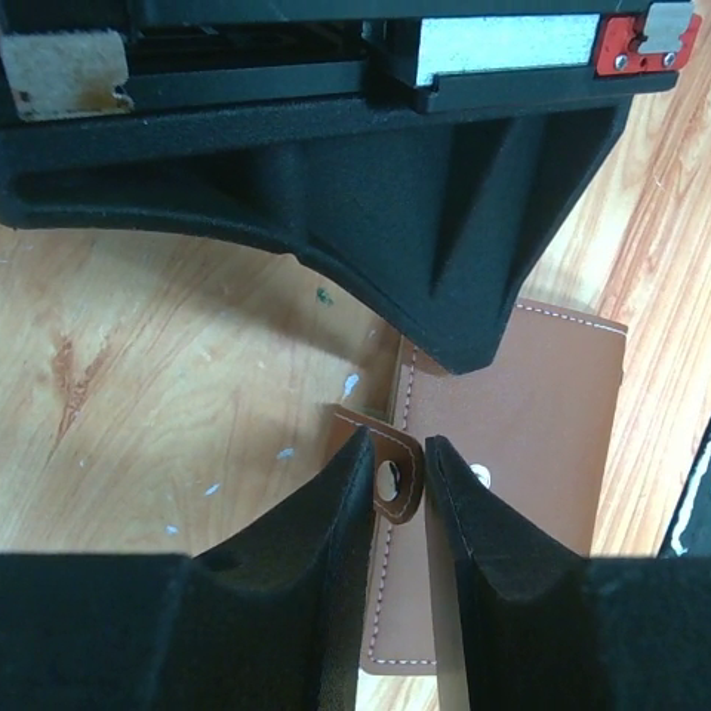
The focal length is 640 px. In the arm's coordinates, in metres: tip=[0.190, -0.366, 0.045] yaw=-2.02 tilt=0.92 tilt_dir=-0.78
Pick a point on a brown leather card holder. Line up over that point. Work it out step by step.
Brown leather card holder: at (522, 414)
Where the gripper would land: (397, 441)
Error right in the image ≈ 0.043 m
Error up in the image ≈ 0.004 m
Image right, in the arm's axes = (cos(yaw), sin(yaw)) = (cos(-2.02), sin(-2.02)) = (-0.434, -0.901)
Image up, in the arm's axes = (-sin(yaw), cos(yaw)) = (0.901, -0.434)
Move = error right · image right + error up · image up = 0.043 · (-0.434, -0.901) + 0.004 · (0.901, -0.434) = (-0.015, -0.040) m
Goal = tip + move = (0.190, -0.366) + (-0.015, -0.040) = (0.175, -0.406) m
Length of the move = √((-0.015)² + (-0.040)²) = 0.043 m
Already lined up (within 0.02 m)? 0.043 ≥ 0.02, so no
